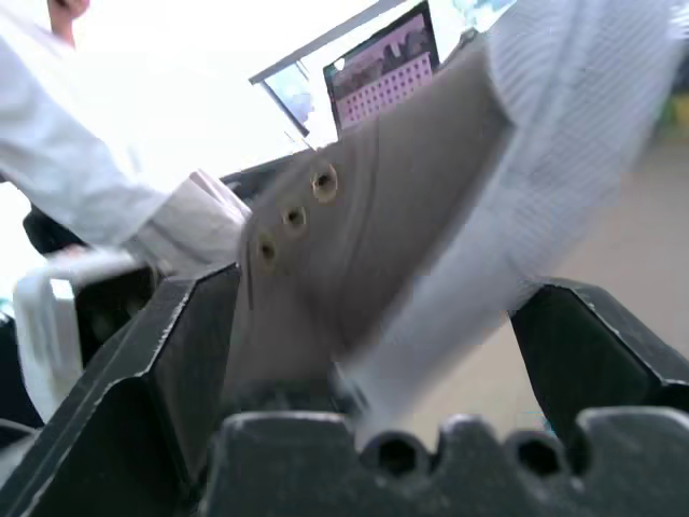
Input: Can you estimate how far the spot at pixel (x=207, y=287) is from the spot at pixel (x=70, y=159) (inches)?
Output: roughly 33.0 in
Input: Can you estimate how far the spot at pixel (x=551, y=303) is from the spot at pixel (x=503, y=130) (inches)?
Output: roughly 1.3 in
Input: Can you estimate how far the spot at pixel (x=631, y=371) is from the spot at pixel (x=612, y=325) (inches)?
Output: roughly 0.3 in
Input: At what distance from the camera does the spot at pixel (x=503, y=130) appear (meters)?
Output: roughly 0.077 m
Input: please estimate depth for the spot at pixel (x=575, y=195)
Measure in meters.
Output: roughly 0.079 m
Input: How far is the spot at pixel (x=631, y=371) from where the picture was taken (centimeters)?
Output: roughly 6.3 cm
